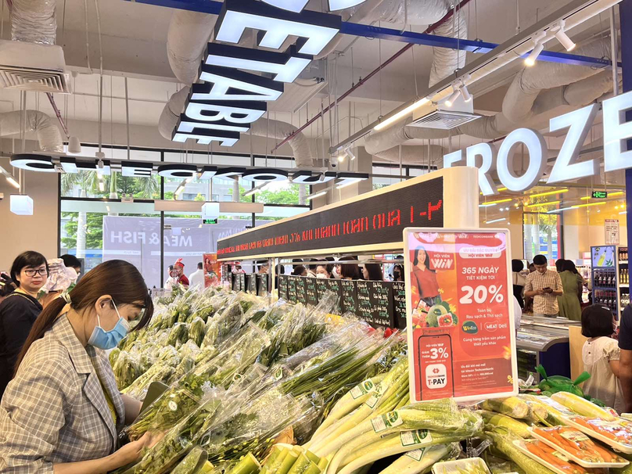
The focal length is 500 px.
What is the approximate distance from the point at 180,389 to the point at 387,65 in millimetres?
8176

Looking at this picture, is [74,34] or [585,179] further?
[585,179]

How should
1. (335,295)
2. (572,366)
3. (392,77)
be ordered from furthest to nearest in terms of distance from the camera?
(392,77) > (572,366) > (335,295)

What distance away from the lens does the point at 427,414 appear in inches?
49.6

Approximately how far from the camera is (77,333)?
5.97ft

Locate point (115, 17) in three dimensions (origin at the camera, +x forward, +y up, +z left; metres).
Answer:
(7.12, 3.11, 2.85)

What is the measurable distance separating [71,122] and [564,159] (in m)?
11.0

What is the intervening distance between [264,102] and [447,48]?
276 centimetres

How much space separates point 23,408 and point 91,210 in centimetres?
1286

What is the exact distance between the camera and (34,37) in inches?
198

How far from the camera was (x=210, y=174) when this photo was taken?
376 inches

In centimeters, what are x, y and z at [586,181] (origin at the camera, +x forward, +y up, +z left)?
(1355, 149, -729)

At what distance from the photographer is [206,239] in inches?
578

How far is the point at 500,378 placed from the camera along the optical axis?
5.12 feet

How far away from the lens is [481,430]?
133 centimetres

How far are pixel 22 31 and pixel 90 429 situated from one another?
15.6ft

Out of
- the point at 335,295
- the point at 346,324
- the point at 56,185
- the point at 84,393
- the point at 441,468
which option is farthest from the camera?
the point at 56,185

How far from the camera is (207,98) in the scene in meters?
6.51

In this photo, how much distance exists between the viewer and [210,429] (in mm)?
1524

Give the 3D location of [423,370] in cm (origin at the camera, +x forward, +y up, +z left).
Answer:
(146, -39, -31)

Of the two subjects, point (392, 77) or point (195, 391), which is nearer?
point (195, 391)

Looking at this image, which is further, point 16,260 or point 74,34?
point 74,34

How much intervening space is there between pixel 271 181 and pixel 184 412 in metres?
8.43
